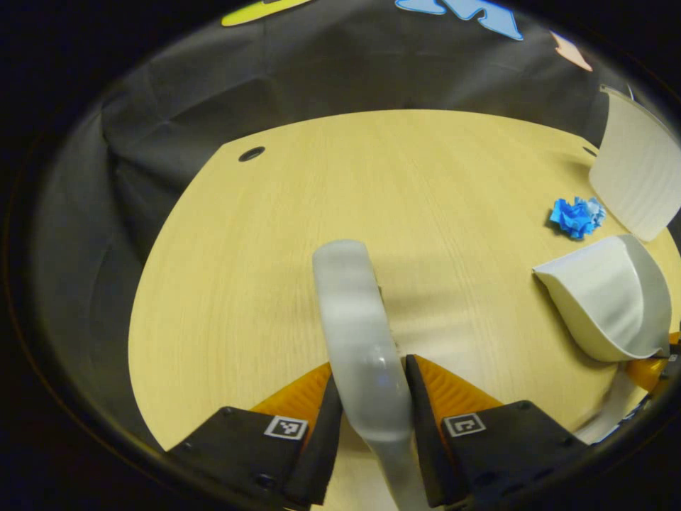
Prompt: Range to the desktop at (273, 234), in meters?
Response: 0.236

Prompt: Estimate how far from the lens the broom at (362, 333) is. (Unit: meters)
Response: 0.109

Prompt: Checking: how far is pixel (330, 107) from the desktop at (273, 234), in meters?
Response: 0.398

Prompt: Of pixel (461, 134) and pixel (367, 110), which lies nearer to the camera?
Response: pixel (461, 134)

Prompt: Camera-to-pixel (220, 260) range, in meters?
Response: 0.233

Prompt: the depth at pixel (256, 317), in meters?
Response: 0.186

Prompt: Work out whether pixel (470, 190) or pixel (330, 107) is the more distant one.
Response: pixel (330, 107)

